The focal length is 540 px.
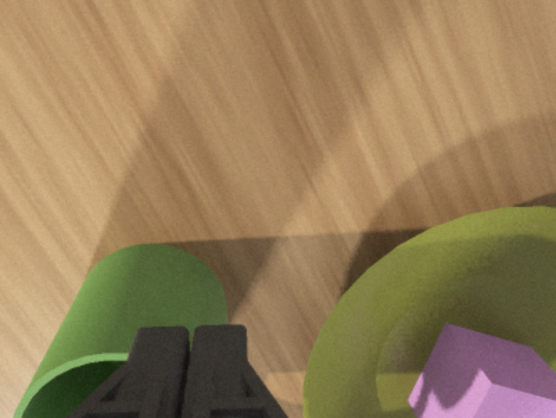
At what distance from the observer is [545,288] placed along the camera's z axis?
12.80 inches

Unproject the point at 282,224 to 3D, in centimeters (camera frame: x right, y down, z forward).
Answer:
(0.2, 0.8, 30.0)

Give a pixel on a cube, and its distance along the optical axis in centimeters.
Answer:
(495, 410), 27.9 centimeters

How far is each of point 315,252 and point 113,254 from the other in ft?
0.369

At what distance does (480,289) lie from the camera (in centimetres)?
32.1

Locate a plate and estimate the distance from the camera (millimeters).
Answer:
[520,297], 326 millimeters

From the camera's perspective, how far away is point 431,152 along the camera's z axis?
29.6 cm

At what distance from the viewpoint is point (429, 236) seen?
0.285m

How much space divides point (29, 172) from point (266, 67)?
0.445 feet

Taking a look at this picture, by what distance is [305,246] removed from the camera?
1.005ft

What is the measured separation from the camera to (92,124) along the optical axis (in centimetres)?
27.2

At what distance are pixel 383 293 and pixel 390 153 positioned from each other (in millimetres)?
77

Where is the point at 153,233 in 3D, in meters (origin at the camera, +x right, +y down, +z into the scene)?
(-0.069, 0.014, 0.295)

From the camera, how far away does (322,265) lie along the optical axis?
1.021ft

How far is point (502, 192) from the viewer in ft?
1.008
